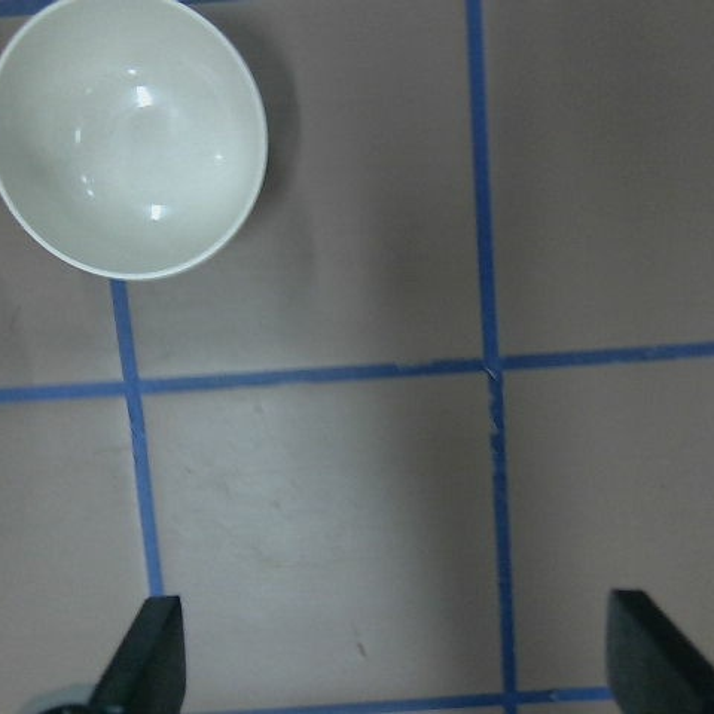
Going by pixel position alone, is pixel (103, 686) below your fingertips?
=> yes
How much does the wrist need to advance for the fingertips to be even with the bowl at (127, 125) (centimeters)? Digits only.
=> 29.5
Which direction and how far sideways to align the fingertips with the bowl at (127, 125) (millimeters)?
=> left 147
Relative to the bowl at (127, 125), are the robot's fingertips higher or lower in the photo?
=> lower
